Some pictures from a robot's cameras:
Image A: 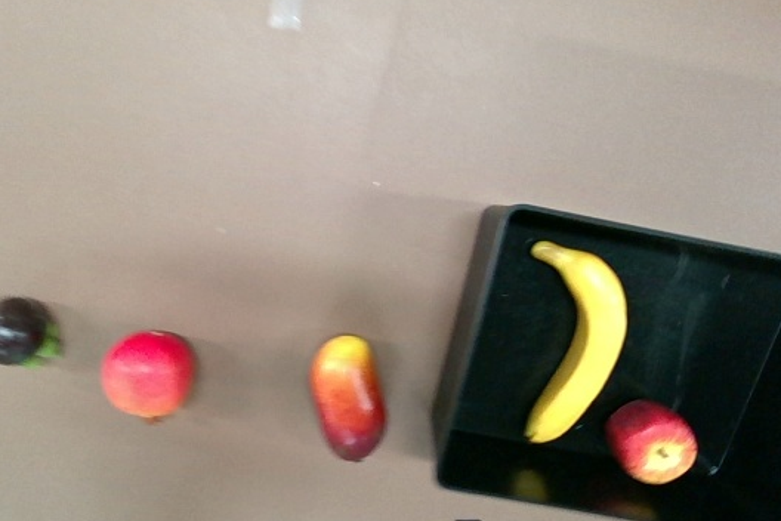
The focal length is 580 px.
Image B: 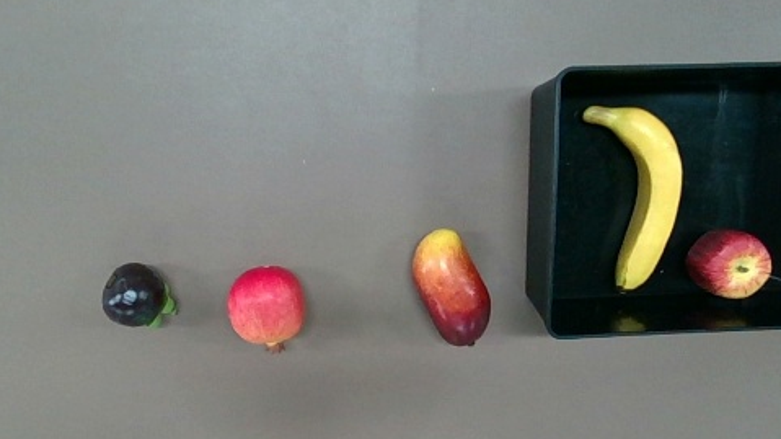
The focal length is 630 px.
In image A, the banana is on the right.
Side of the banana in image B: right.
